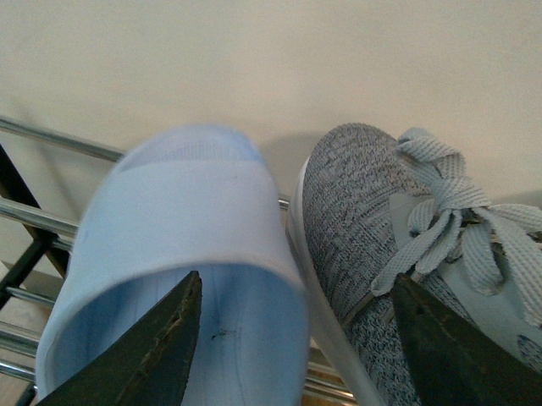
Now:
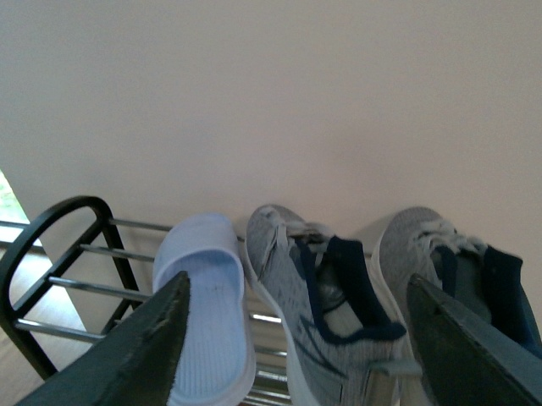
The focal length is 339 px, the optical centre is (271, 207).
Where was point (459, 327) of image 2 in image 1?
on the gripper
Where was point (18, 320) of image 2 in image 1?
out of view
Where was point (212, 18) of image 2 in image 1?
out of view
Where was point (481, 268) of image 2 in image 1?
out of view
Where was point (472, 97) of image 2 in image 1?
out of view
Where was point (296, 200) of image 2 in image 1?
hidden
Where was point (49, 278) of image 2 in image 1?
out of view
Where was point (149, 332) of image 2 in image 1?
on the gripper
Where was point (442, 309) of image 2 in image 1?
on the gripper
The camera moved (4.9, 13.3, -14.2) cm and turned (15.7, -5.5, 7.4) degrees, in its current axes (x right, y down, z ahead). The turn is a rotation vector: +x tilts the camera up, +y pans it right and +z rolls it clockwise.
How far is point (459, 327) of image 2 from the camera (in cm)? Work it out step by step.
Match in image 1: it moves with the camera, so can't triangulate
Estimated depth ≈ 7.5 cm
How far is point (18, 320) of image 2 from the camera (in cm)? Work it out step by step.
Match in image 1: out of view, so can't triangulate
Estimated depth ≈ 36.1 cm
